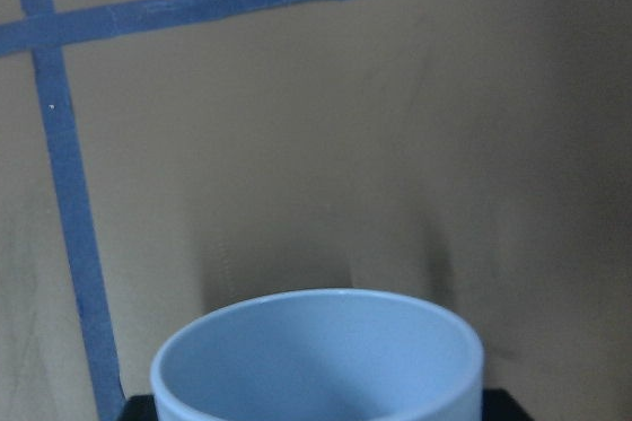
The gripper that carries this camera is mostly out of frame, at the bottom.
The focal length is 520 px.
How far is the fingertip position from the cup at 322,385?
about 0.8cm
